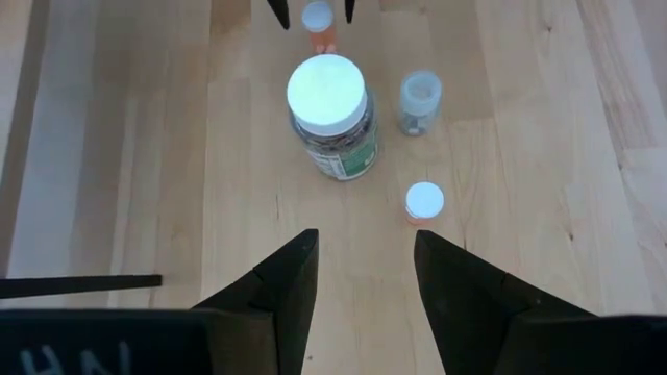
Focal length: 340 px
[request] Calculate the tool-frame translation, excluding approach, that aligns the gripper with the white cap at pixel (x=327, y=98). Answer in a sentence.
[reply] To center the white cap at pixel (x=327, y=98) on the tool axis, the gripper moves 16 mm to the left and 38 mm up.
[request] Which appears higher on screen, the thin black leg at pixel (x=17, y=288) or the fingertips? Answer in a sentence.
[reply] In the camera image, the fingertips appear higher than the thin black leg at pixel (x=17, y=288).
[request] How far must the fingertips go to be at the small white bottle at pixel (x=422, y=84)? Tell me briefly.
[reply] Around 194 mm to the small white bottle at pixel (x=422, y=84).
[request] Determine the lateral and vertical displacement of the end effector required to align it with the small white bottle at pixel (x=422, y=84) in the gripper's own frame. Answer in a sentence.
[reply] The sideways and vertical offset from the gripper's axis to the small white bottle at pixel (x=422, y=84) is 57 mm to the right and 44 mm up.
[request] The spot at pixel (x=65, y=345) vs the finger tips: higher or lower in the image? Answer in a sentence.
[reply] In the image, the spot at pixel (x=65, y=345) appears lower than the finger tips.
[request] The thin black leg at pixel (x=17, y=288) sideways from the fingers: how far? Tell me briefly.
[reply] 188 mm to the left, more or less.
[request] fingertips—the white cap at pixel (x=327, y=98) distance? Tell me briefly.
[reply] Roughly 127 mm.
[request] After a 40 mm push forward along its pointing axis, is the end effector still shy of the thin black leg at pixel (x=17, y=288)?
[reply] Yep.
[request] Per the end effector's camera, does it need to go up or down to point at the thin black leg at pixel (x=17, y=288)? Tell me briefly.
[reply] Down.
